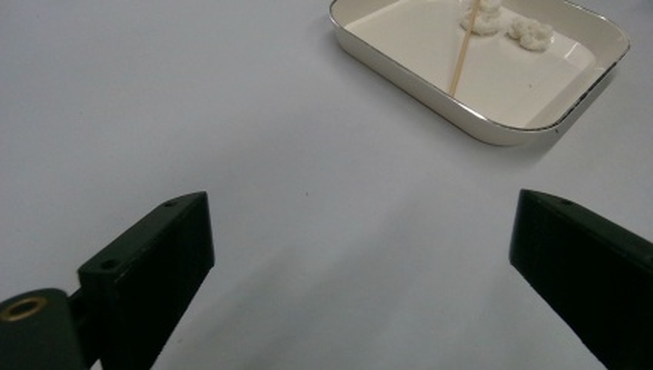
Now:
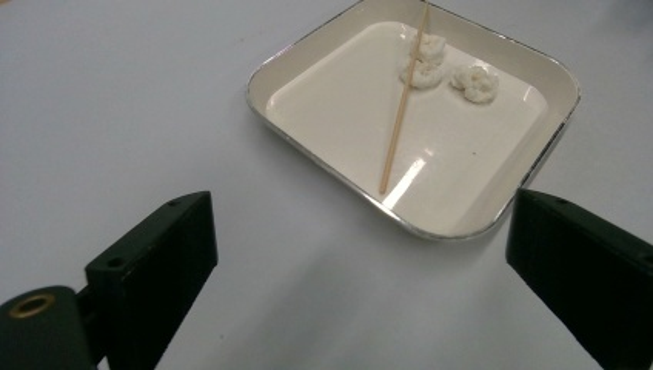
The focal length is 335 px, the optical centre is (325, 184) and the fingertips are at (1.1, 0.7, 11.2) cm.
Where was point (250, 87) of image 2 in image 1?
[332, 8]
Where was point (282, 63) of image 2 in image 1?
out of view
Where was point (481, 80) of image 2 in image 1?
[537, 29]
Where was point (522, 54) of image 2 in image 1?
[573, 14]
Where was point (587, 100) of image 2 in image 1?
[637, 51]
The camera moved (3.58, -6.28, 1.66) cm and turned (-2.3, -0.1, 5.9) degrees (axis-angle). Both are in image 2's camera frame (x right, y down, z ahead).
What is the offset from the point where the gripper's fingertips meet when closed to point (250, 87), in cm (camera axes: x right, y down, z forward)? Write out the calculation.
Match in image 1: (332, 8)
Lens distortion: small
Without the rotation = (332, 8) rotated by (2.3, 0.1, -5.9) degrees = (314, -9)
Shift in y = -9 - 87 = -96 px
Pixels from centre = -9 - 184 = -193 px
Depth = (focal length * move down - pixels from centre * move ahead) / shift = (335 * (-6.28) - (-193) * 1.66) / (-96) = (-2103.8 - (-320.38)) / (-96) = -1783.42 / (-96) = 18.6 cm
Right of the camera = (x - centre x) * depth / focal length = (250 - 325) * 18.6 / 335 = -4.2 cm
Down from the camera = (y - centre y) * depth / focal length = (87 - 184) * 18.6 / 335 = -5.4 cm
Offset = (right, down, depth) - fingertips = (-4.2, -5.4, 18.6) - (1.1, 0.7, 11.2) = (-5.3, -6.1, 7.4) cm
Between the fingers? no
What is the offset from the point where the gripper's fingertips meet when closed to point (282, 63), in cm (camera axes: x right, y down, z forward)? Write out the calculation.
Match in image 1: out of view, so can't triangulate
Estimated depth: about 20.1 cm
Right of the camera = (x - centre x) * depth / focal length = (282 - 325) * 20.1 / 335 = -2.6 cm
Down from the camera = (y - centre y) * depth / focal length = (63 - 184) * 20.1 / 335 = -7.3 cm
Offset = (right, down, depth) - fingertips = (-2.6, -7.3, 20.1) - (1.1, 0.7, 11.2) = (-3.7, -8.0, 8.9) cm
Between the fingers? no
